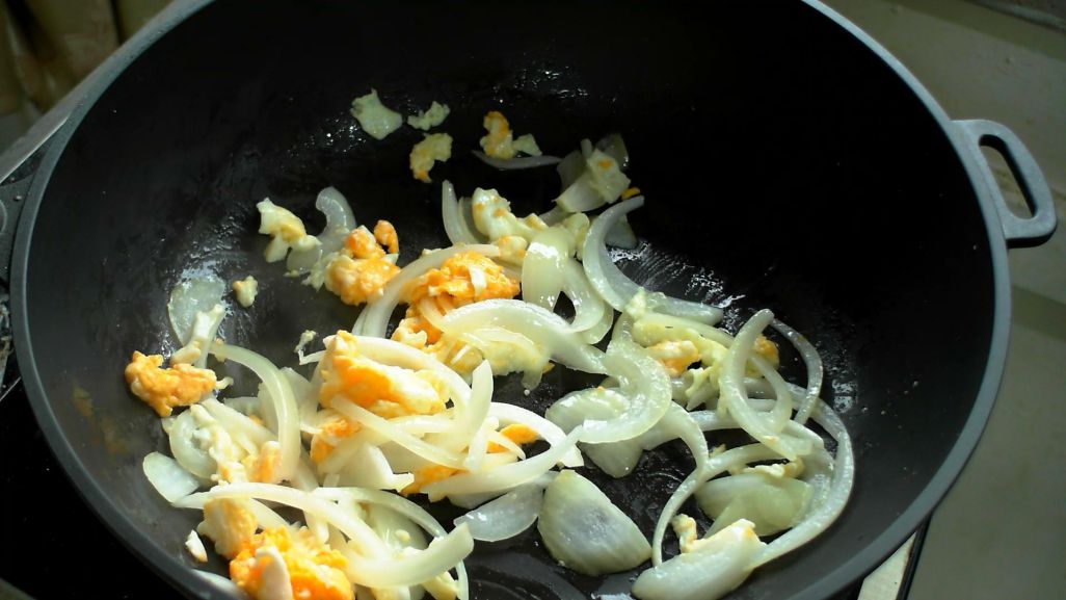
- depth to the scrambled egg piece at column 375, row 383: 39.1cm
- spatial distance the small onion fragment at column 588, row 528 to the scrambled egg piece at column 375, row 383: 7.8cm
- farther object (the sliced onion at column 357, row 532 | the spot at pixel column 988, row 495): The spot at pixel column 988, row 495
- the wok handle at column 1020, row 173 observed depth: 38.7cm
- line length the sliced onion at column 357, row 532 to the wok handle at column 1020, row 173: 22.3cm
- the spot at pixel column 534, row 477 distance from viewpoint: 39.3cm
- depth of the small onion fragment at column 588, row 528: 38.5cm
- Euclidean distance the spot at pixel column 988, row 495 to the spot at pixel column 534, row 477: 22.5cm
